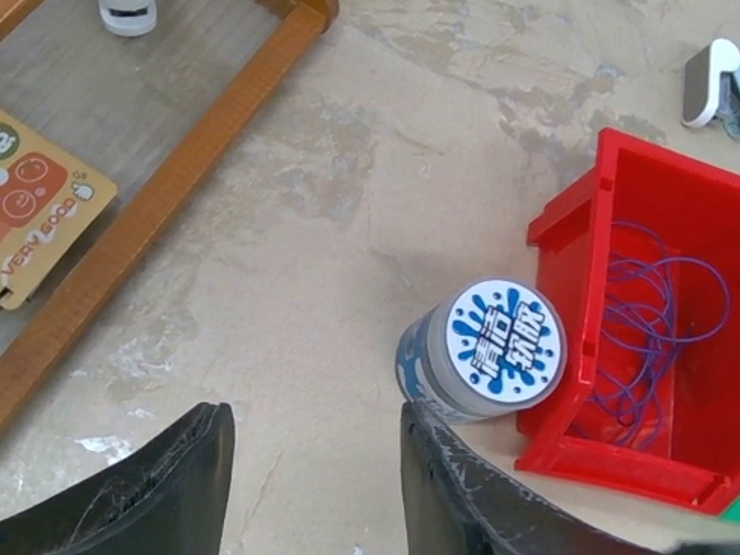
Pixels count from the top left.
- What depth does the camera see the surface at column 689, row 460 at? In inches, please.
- Roughly 14.6 inches.
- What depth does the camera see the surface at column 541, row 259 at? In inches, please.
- Roughly 15.8 inches.
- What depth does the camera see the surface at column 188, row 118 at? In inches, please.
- Roughly 14.3 inches.
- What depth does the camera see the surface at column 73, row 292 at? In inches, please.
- Roughly 12.0 inches.
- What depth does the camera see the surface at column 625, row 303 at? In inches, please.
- Roughly 15.3 inches.
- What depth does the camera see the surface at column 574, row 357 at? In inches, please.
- Roughly 12.1 inches.
